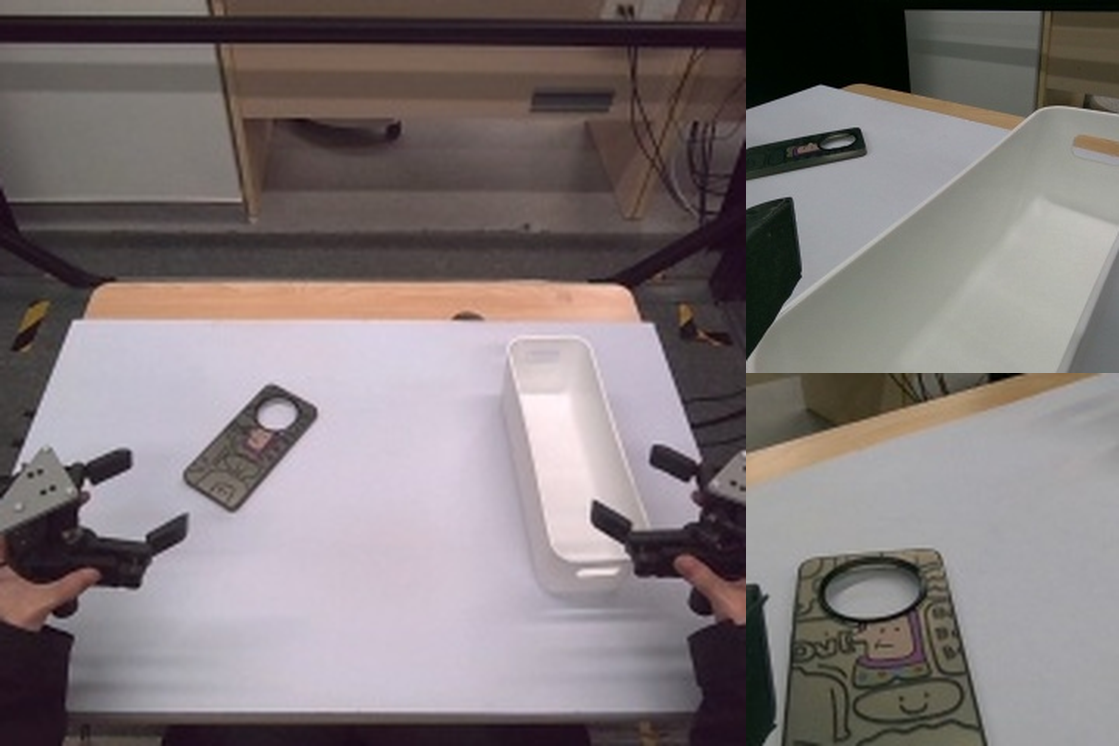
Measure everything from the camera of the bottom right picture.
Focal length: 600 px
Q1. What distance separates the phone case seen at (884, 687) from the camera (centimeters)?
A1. 25.9

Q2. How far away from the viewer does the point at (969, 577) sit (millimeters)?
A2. 341

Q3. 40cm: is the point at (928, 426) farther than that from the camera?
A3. Yes.

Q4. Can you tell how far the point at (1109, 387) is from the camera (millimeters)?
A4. 606

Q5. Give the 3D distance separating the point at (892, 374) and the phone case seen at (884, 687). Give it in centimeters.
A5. 158.3

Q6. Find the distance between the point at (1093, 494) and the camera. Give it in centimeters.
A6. 41.9

